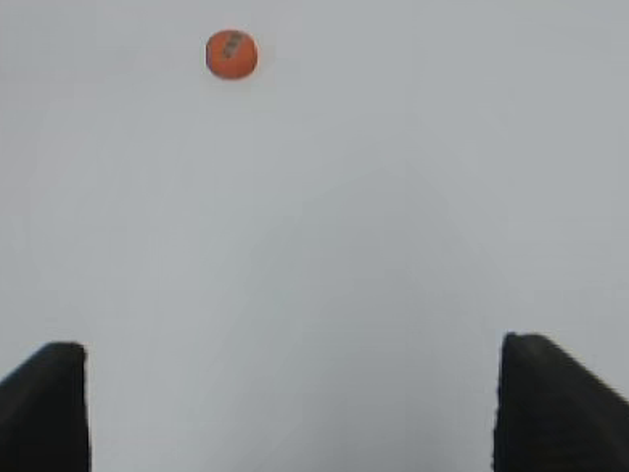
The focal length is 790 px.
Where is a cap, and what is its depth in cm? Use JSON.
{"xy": [230, 52], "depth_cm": 44.7}
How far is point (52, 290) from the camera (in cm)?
37.9
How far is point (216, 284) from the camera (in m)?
0.386
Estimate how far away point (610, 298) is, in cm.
39.4
